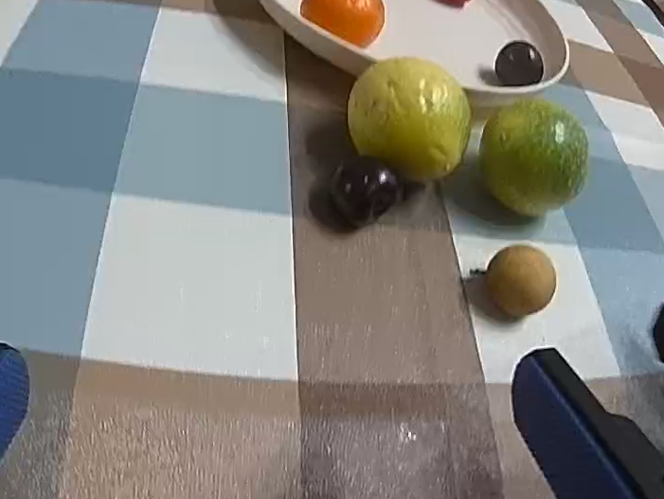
If this photo were flipped top-to-bottom, would the small brown fruit located at (521, 283) be to the right or left of the dark plum?
right
For the shortest reach from an image edge to the small brown fruit located at (521, 283), should the arm enter from the left or right edge?
right
Which should a helper touch first if told to work through the objects from left to right in this photo, the dark plum or the green citrus located at (535, 157)?
the dark plum
Which of the small brown fruit located at (521, 283) or the green citrus located at (535, 157) has the larger y coordinate if y increases upward in the image?
the green citrus
